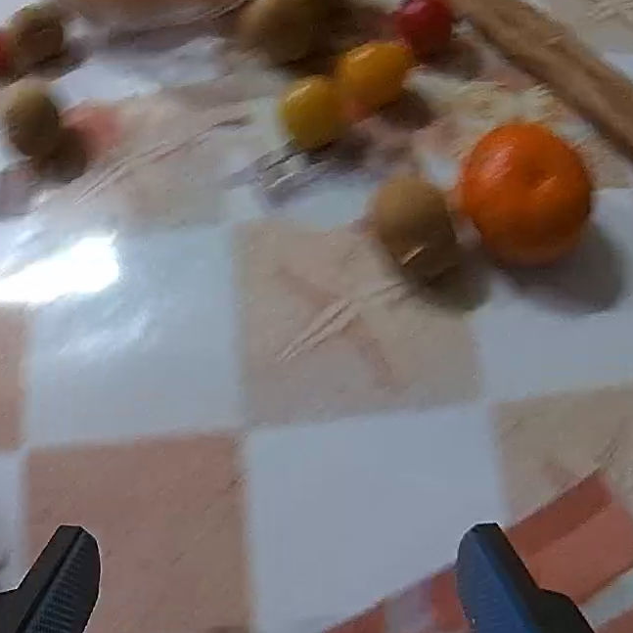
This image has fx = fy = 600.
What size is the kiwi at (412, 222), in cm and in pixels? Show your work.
True size ≈ 3.1 cm
Endpoints: (388, 180), (446, 279)
Size in pixels = sqrt((446 - 388)^2 + (279 - 180)^2) = 115 px
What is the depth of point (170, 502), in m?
0.16
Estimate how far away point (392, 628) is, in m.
0.14
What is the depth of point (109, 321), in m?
0.17
